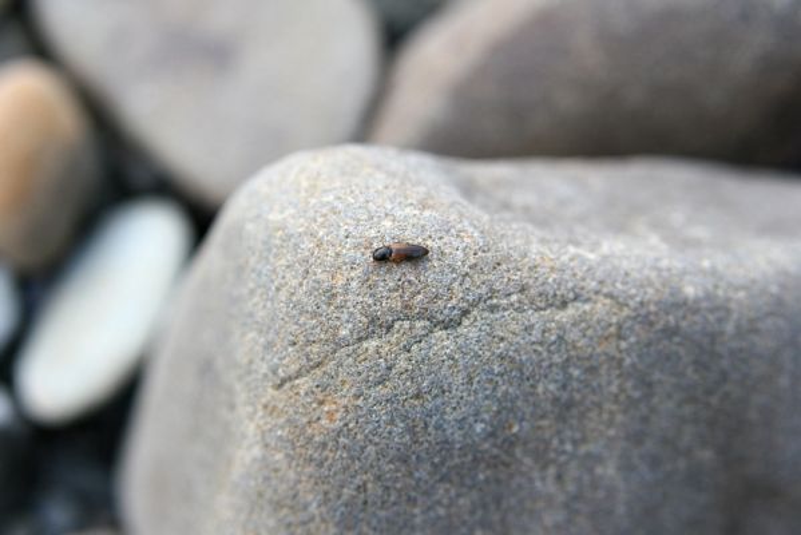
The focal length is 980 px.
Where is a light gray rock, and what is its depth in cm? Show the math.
Position in the image: (102, 312)
Opposite edges: (35, 419), (171, 202)
Apparent size = √((171 - 35)² + (419 - 202)²) = 256 px
Physical size ≈ 3.4 cm
Distance = focal length × physical size / apparent size = 980 × 3.4 / 256 = 13.0 cm
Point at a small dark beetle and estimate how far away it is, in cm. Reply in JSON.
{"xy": [399, 252], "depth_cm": 8.2}
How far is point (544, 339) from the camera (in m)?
0.09
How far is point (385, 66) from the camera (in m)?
0.14
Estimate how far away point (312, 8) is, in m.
0.13
